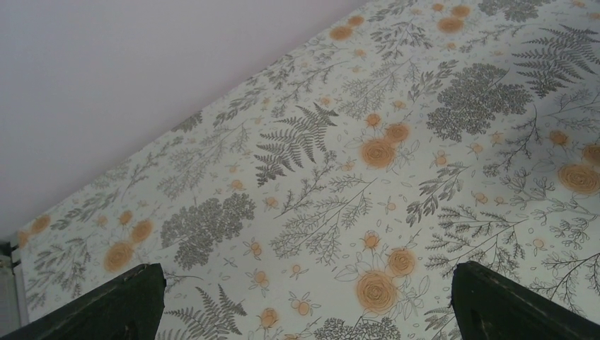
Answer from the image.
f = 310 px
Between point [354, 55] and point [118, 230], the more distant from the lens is point [354, 55].
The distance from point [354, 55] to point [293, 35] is 4.7 in.
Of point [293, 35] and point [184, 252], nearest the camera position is point [184, 252].
